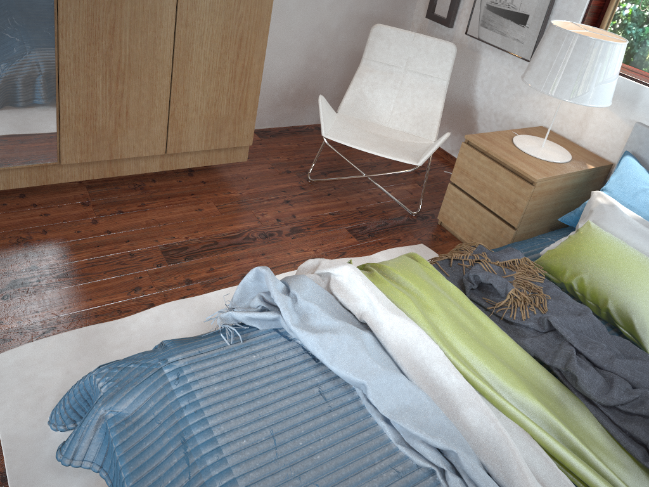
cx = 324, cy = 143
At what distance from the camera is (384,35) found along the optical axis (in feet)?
10.4

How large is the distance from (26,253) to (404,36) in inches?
85.2

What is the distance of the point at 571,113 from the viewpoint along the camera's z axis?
2.86 meters

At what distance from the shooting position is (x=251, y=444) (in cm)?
126

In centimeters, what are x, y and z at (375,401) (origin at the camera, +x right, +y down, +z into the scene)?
(13, 64, 137)

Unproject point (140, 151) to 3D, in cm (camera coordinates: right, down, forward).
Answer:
(-82, 4, 245)

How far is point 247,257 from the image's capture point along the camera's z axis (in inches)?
91.9

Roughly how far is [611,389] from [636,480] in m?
0.22

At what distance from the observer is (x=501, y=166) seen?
8.17ft

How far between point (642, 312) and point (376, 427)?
1.02m

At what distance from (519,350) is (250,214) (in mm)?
1400

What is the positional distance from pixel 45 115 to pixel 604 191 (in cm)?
236

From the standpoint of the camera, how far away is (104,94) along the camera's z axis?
225 centimetres

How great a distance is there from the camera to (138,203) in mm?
2534

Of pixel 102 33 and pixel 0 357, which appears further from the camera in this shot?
pixel 102 33

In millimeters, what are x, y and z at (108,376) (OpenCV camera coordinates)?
(-557, 604, 1428)

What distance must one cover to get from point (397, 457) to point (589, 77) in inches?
67.9

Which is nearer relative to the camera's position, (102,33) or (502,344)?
(502,344)

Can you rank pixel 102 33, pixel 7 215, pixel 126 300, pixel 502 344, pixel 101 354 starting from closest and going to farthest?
pixel 502 344 < pixel 101 354 < pixel 126 300 < pixel 102 33 < pixel 7 215

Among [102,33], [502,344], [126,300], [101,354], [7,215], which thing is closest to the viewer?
[502,344]

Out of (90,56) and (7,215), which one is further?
(7,215)

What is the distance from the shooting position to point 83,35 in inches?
82.6

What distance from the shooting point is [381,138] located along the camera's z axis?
3041 mm
